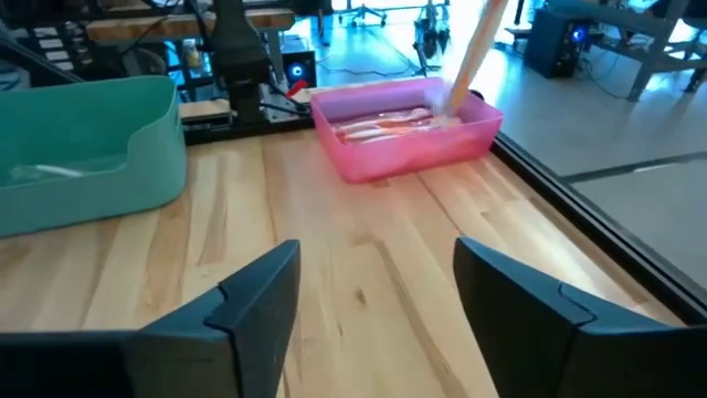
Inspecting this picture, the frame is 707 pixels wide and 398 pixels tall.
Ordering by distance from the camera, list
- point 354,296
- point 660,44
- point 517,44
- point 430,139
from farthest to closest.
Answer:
point 517,44
point 660,44
point 430,139
point 354,296

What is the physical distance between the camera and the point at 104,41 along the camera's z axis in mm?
1328

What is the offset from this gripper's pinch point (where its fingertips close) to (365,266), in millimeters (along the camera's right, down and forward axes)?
(4, 58, 275)

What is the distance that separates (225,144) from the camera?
0.602 meters

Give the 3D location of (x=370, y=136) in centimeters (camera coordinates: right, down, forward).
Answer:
(3.1, -9.6, 58.5)

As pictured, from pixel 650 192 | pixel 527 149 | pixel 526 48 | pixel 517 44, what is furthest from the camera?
pixel 517 44

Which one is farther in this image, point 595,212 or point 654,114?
point 654,114

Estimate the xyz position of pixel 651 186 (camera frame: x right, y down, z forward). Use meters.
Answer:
(1.561, -0.047, 1.850)

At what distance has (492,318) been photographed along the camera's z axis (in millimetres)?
83

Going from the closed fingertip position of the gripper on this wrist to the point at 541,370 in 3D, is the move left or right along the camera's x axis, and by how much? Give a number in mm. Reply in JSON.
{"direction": "right", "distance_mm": 25}

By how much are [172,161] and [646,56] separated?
3286mm

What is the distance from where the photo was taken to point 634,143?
2.191 m

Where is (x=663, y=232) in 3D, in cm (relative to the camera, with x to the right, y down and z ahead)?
(138.9, 16.6, 158.2)

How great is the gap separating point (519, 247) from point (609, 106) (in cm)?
287.0

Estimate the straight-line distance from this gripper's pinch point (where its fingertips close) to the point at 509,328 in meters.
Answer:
0.042

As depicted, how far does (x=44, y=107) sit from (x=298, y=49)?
1936mm

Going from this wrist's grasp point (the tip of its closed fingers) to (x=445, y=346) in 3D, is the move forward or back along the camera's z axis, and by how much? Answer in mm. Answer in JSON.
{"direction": "forward", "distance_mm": 202}

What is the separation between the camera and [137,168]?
1.366 ft

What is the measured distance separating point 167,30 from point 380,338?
57.35 inches

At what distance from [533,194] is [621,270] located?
0.457 ft

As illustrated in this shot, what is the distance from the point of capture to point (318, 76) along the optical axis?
10.058ft

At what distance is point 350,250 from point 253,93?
0.344 metres

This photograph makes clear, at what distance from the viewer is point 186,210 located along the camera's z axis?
0.464 m

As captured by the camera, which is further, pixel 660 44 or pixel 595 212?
pixel 660 44

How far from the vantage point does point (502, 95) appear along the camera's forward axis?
2803 millimetres

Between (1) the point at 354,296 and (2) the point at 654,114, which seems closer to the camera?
(1) the point at 354,296

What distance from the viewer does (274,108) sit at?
64.3 cm
